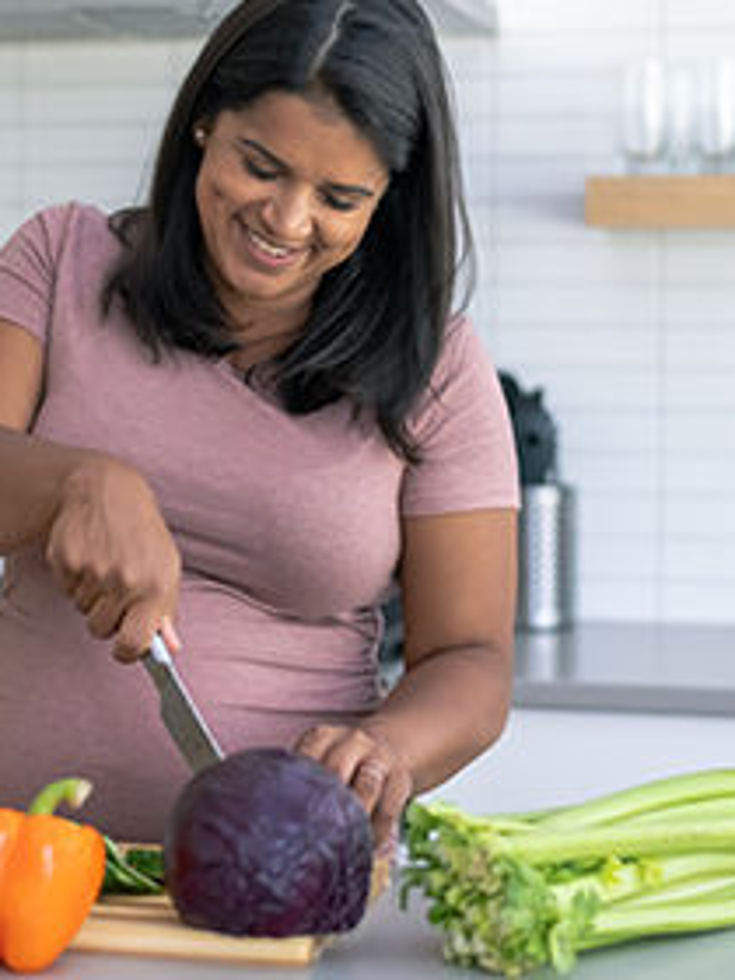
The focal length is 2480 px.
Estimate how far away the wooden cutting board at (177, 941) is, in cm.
147.5
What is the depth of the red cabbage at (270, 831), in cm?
143.9
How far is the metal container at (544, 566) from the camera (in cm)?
324.2
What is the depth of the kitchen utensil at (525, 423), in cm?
323.2
